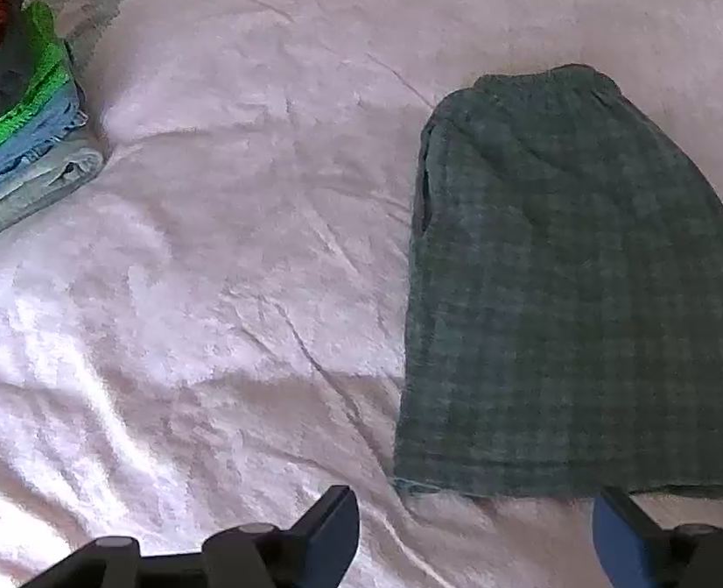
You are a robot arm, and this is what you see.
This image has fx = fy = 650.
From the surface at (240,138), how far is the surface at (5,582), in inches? 15.9 inches
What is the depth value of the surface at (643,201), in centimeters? 44.7 centimeters
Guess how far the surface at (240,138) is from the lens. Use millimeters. 564 millimeters
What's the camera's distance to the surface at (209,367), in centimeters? 43.6 centimeters
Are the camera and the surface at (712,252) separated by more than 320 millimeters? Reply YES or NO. YES
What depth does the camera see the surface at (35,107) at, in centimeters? 53.1 centimeters
